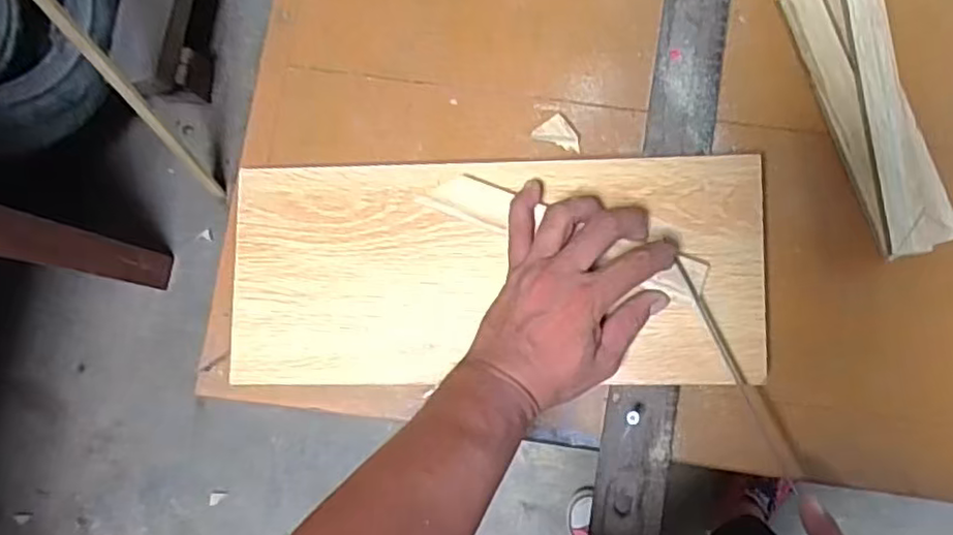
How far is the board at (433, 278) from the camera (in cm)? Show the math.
Endpoints: (233, 267), (765, 267)
Actual size: about 37.0 cm
Size in pixels = 765 - 233 = 532 px
Focal length: about 660 px
Distance = focal length * actual size / size in pixels = 660 * 37.0 / 532 = 45.9 cm
